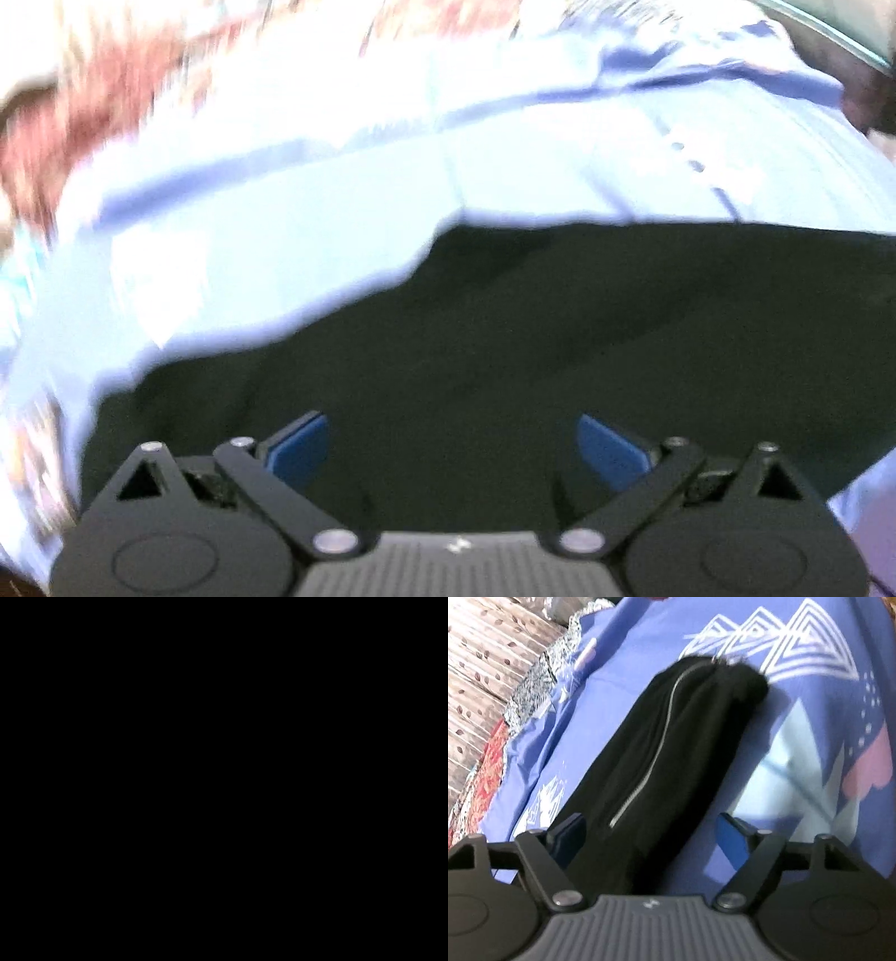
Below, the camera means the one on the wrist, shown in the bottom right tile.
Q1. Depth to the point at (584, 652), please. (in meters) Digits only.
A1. 0.568

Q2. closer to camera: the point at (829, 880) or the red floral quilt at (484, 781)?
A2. point at (829, 880)

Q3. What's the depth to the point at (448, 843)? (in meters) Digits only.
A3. 1.079

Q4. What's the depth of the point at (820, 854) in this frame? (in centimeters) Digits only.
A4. 7.7

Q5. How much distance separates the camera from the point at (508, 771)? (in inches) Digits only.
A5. 25.4

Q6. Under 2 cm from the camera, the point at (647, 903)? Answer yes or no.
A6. no

